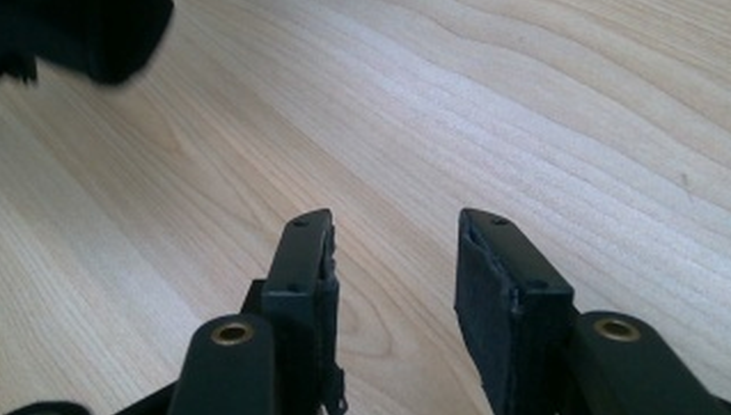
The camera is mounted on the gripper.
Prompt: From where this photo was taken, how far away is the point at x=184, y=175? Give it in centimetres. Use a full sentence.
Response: The point at x=184, y=175 appears at a camera distance of 20.0 centimetres.

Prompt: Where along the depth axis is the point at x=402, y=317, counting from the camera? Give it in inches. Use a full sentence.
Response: Relative to the camera, the point at x=402, y=317 sits at a depth of 6.4 inches.

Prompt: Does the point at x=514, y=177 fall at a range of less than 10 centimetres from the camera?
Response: No

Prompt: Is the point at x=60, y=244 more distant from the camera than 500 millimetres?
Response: No

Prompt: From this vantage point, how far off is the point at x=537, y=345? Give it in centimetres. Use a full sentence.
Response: The point at x=537, y=345 sits 7.3 centimetres from the camera.

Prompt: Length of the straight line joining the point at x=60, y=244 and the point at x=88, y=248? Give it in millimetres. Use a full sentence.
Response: The distance from the point at x=60, y=244 to the point at x=88, y=248 is 14 millimetres.

